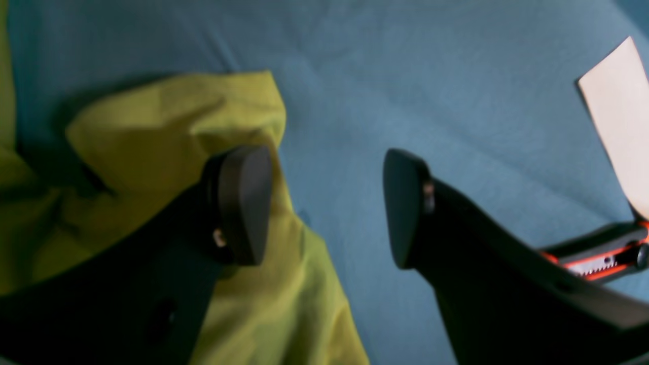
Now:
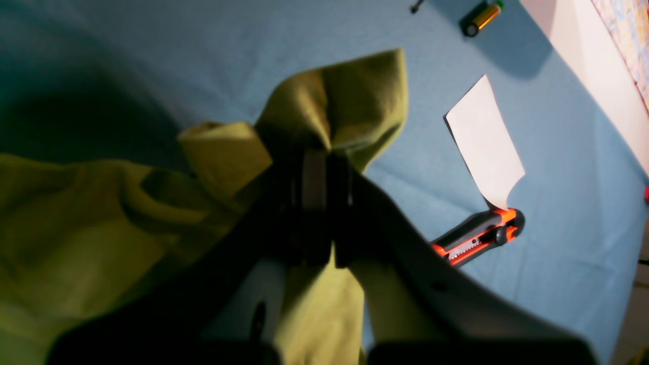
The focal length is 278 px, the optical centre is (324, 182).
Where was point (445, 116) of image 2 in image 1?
[577, 81]
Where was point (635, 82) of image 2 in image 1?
out of view
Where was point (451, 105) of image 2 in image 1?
[587, 67]
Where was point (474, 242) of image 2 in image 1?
[608, 261]
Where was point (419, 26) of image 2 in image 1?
out of view
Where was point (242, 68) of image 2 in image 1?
[313, 19]
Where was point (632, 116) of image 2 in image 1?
out of view
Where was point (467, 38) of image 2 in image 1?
out of view
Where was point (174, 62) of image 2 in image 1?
[248, 13]
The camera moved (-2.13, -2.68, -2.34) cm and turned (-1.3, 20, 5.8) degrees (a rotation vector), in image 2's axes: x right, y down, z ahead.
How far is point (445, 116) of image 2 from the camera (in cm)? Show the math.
In image 1: (577, 81)
Lens distortion: small
Corrected for the turn = (577, 81) rotated by (1.3, -20, -5.8) degrees = (431, 78)
Parallax in y = 78 - 116 = -38 px
Pixels from centre = 78 - 182 = -104 px
Depth = (focal length · move down - pixels from centre · move ahead) / parallax = (278 · (-2.68) - (-104) · (-2.34)) / (-38) = (-745.04 - 243.36) / (-38) = -988.4 / (-38) = 26.0 cm
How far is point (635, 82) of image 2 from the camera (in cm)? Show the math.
In image 1: out of view, so can't triangulate
Depth ≈ 50.7 cm
